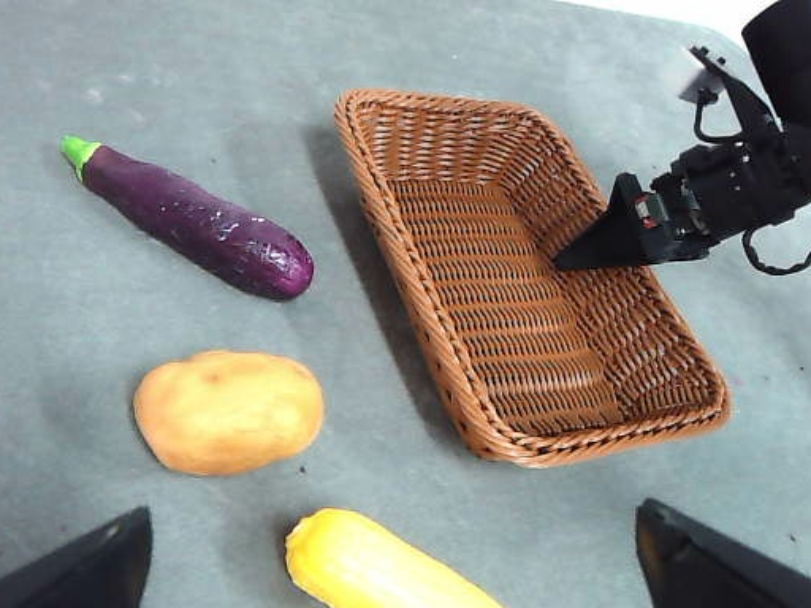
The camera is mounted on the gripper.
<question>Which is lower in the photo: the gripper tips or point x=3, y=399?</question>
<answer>The gripper tips.</answer>
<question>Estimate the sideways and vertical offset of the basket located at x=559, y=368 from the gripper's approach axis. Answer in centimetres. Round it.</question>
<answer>Right 11cm / down 10cm.</answer>
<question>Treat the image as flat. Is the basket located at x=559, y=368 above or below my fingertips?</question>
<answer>Above.</answer>
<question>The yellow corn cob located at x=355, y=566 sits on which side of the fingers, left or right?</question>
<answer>Left.</answer>
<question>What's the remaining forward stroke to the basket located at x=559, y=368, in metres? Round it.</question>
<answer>0.36m.</answer>
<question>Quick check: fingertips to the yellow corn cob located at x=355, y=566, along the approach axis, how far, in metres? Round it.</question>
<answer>0.16m.</answer>
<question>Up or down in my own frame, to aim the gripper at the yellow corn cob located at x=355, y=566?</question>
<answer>Down.</answer>
